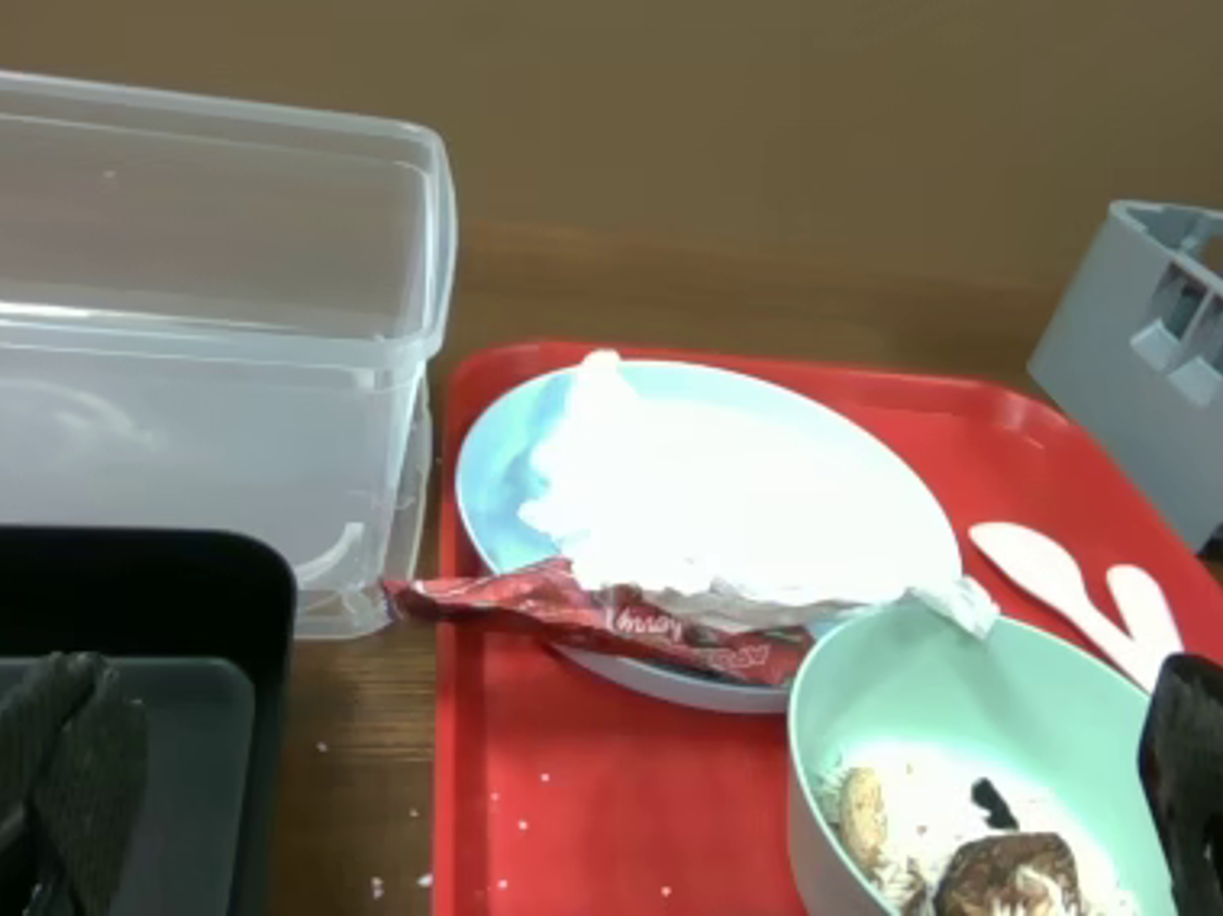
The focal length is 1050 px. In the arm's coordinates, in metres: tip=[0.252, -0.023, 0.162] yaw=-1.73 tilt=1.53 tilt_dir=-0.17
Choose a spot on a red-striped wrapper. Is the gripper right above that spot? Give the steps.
Red-striped wrapper: pixel (576, 611)
Spot straight below the gripper: below the image
Error right in the image ≈ 0.007 m
Error up in the image ≈ 0.150 m
Image right, in the arm's axes = (cos(yaw), sin(yaw)) = (cos(-1.73), sin(-1.73)) = (-0.159, -0.987)
Image up, in the arm's axes = (-sin(yaw), cos(yaw)) = (0.987, -0.159)
Move = error right × image right + error up × image up = 0.007 × (-0.159, -0.987) + 0.150 × (0.987, -0.159) = (0.147, -0.031) m
Target = tip + move = (0.252, -0.023) + (0.147, -0.031) = (0.399, -0.054) m
Distance to move = √(0.147² + (-0.031)²) = 0.150 m
Lined up (within 0.02 m)? 0.150 ≥ 0.02, so no
